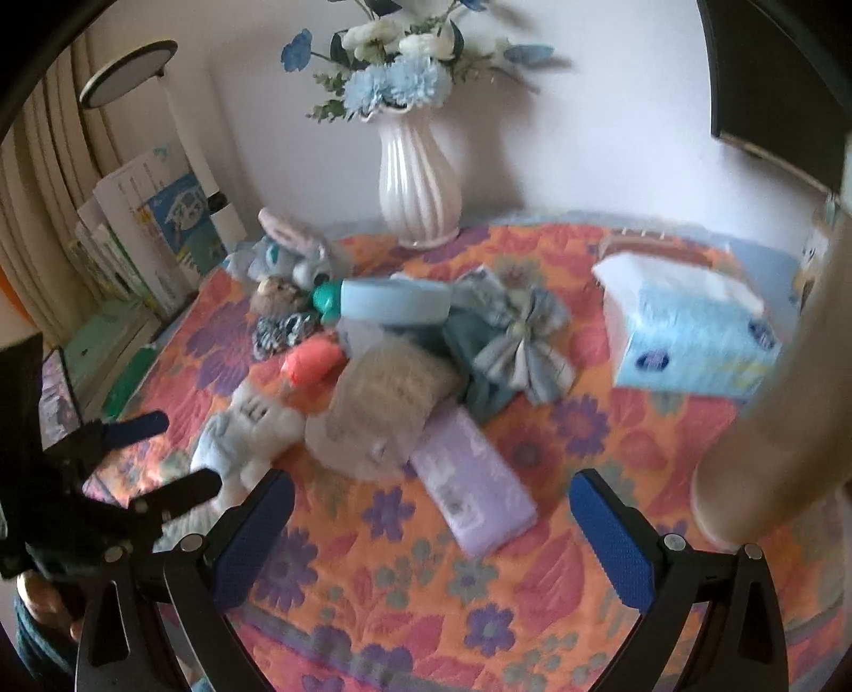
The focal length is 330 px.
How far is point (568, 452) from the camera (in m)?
0.174
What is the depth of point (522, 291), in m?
0.205
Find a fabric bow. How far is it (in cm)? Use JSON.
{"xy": [522, 346], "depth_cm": 19.2}
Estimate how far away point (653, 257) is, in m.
0.194
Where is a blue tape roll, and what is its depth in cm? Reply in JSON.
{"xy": [394, 301], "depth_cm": 17.1}
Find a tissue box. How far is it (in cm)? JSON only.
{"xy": [687, 330], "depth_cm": 14.3}
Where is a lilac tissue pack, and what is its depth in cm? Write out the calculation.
Pixel: (474, 485)
Edge pixels: (433, 501), (502, 459)
Size in pixels = √((502 - 433)² + (501 - 459)²) = 81 px
True size ≈ 4.0 cm
Distance = focal length · true size / size in pixels = 330 · 4.0 / 81 = 16.3 cm
